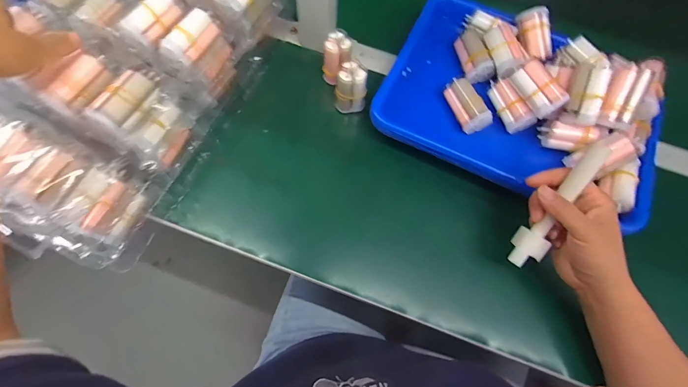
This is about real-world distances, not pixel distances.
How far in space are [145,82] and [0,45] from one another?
97mm

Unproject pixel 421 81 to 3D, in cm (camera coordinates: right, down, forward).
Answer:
(10.5, -15.1, 44.9)

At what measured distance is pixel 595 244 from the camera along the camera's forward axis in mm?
289

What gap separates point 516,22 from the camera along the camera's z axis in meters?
0.45

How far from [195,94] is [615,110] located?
0.47 m

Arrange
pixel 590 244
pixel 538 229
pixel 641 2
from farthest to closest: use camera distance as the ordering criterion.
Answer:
pixel 641 2, pixel 538 229, pixel 590 244

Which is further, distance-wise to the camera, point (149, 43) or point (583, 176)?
point (149, 43)

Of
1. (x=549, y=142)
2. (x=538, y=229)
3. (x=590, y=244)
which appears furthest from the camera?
(x=549, y=142)

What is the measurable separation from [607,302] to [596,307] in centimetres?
1.2

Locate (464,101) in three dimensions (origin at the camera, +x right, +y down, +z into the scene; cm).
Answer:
(14.7, -11.2, 40.4)

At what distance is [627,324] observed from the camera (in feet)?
0.97

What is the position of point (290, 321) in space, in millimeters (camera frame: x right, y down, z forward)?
(-83, 196, 508)

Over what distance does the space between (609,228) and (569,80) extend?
0.579 ft

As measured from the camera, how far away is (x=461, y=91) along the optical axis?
40.8 cm

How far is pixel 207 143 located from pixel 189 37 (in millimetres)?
117

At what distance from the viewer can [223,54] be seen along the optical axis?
1.310 feet

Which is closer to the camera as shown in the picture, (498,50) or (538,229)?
(538,229)

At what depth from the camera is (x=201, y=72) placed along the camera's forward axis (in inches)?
14.99

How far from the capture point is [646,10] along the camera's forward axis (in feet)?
2.43

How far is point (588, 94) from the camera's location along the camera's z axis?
1.198 ft

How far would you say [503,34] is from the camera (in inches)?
16.44

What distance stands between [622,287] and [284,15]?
514 millimetres

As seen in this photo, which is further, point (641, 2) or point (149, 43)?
point (641, 2)
